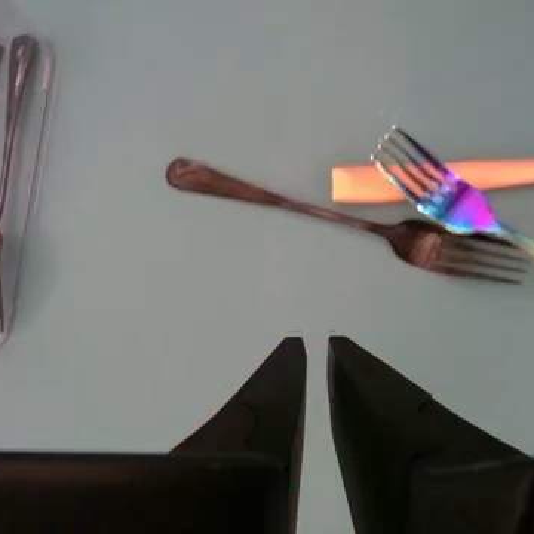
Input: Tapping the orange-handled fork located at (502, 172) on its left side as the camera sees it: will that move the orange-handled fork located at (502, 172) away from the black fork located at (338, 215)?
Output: Yes
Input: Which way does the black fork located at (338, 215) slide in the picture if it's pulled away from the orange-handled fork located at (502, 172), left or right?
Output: Left
